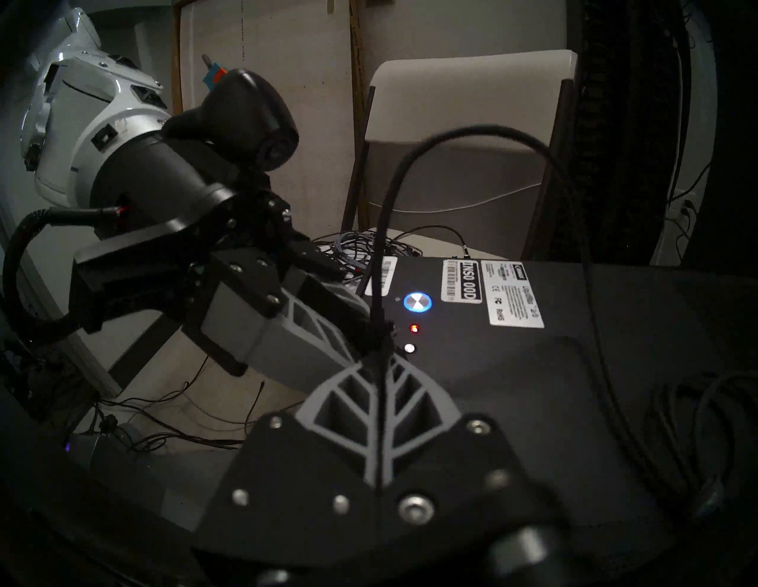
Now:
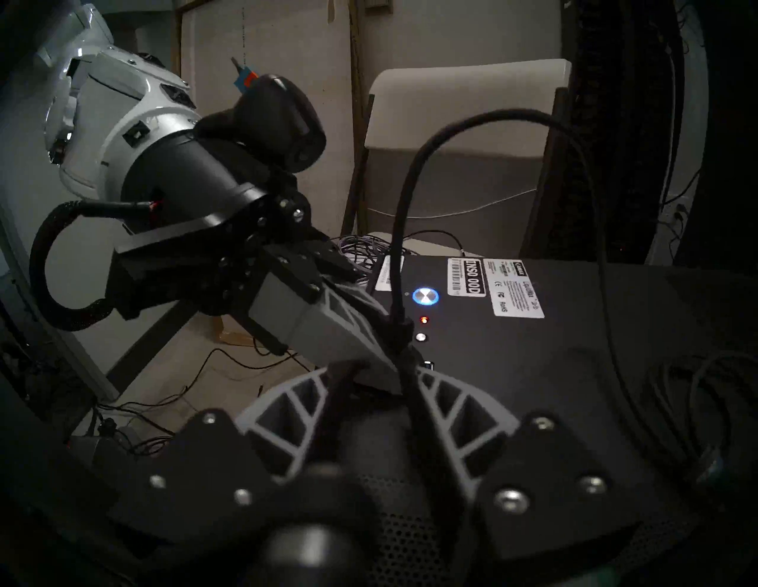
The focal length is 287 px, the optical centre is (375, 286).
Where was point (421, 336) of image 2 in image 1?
[409, 347]
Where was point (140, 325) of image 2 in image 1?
[141, 322]
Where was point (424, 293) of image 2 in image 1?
[416, 298]
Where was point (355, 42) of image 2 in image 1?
[355, 34]
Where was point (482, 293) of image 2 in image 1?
[478, 298]
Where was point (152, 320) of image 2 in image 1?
[152, 317]
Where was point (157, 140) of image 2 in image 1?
[124, 143]
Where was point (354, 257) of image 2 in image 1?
[354, 253]
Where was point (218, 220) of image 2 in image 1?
[182, 225]
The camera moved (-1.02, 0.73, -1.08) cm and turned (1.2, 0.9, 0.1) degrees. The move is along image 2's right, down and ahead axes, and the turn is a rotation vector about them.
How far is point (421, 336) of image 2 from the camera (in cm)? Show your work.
Same point in image 1: (409, 347)
Lens distortion: small
Without the rotation = (409, 347) rotated by (-1.2, -0.9, -0.1) degrees = (405, 353)
Parallax in y = 353 - 336 = 17 px
Pixels from centre = 353 - 286 = 67 px
Depth = (focal length × move down - pixels from centre × move ahead) / parallax = (287 × 0.73 - 67 × (-1.08)) / 17 = (209.51 - (-72.36)) / 17 = 281.87 / 17 = 16.6 cm
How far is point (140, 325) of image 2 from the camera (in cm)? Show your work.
Same point in image 1: (141, 322)
Lens distortion: too large to triangulate
Estimated depth ≈ 101.4 cm
